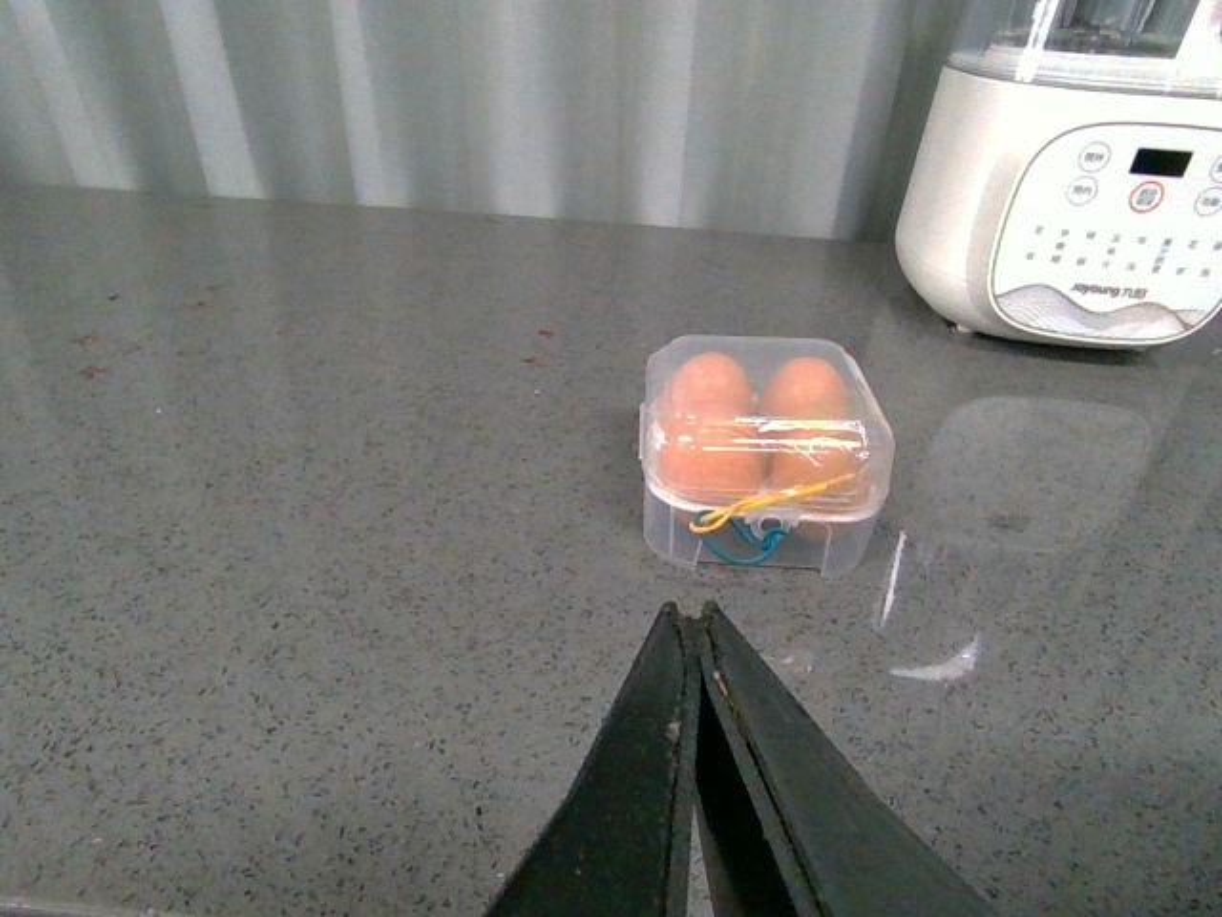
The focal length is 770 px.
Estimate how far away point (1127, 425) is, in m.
0.450
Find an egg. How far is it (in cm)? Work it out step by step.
Position in the image: (804, 390)
Opposite edges: (766, 387), (844, 387)
Apparent span = 844 - 766 = 78 px
Real span ≈ 3.4 cm
Distance = focal length × real span / apparent span = 770 × 3.4 / 78 = 33.6 cm
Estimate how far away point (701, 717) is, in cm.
7.9
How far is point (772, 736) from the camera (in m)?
0.073
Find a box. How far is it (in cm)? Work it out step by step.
Position in the image: (766, 434)
Opposite edges: (641, 451), (893, 458)
Apparent span = √((893 - 641)² + (458 - 451)²) = 252 px
Real span ≈ 10.1 cm
Distance = focal length × real span / apparent span = 770 × 10.1 / 252 = 30.9 cm
